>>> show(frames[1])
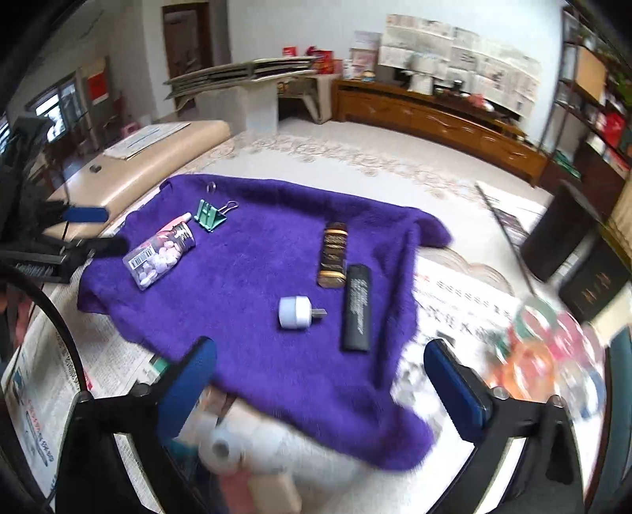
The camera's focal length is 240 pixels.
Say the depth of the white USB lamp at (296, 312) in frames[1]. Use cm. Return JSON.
{"estimate_cm": 17.4}
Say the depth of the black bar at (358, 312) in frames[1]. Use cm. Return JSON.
{"estimate_cm": 18.5}
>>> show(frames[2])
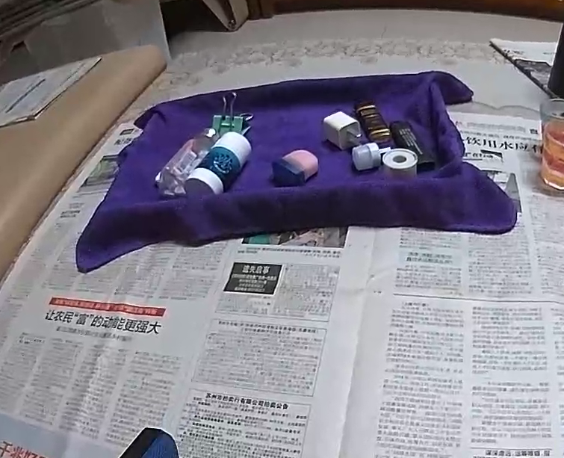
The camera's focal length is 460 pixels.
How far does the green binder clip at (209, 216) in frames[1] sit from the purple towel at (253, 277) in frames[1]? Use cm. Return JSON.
{"estimate_cm": 10.4}
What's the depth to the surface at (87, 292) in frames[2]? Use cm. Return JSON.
{"estimate_cm": 39.2}
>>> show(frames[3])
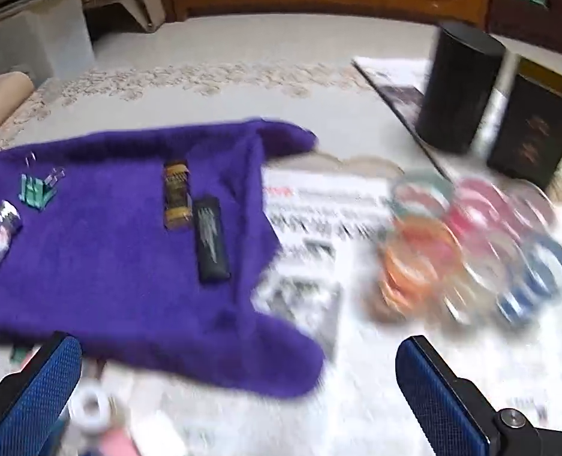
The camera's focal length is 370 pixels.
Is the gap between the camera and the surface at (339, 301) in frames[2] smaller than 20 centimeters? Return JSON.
{"estimate": false}
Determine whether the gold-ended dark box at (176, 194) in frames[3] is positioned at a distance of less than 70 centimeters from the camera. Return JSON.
{"estimate": true}
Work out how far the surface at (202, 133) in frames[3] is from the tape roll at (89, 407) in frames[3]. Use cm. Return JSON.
{"estimate_cm": 24.7}
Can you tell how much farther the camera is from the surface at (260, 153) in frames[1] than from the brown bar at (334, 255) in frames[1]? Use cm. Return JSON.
{"estimate_cm": 18.8}
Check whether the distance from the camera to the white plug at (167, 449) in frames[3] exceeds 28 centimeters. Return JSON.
{"estimate": false}
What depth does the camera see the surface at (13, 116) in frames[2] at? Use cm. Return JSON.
{"estimate_cm": 66.0}
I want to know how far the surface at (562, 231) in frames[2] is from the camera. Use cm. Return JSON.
{"estimate_cm": 33.5}
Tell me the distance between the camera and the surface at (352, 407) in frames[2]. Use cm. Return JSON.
{"estimate_cm": 26.6}
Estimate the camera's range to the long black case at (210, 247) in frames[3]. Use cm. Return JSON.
{"estimate_cm": 26.2}
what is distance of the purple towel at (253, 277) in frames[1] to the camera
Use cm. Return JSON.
{"estimate_cm": 21.9}
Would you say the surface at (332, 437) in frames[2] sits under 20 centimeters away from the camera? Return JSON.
{"estimate": false}
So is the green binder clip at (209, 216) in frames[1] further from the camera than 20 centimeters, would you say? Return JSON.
{"estimate": true}
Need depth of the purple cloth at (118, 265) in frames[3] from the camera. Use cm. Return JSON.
{"estimate_cm": 26.6}
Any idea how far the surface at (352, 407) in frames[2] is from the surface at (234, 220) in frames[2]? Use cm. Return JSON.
{"estimate_cm": 18.9}
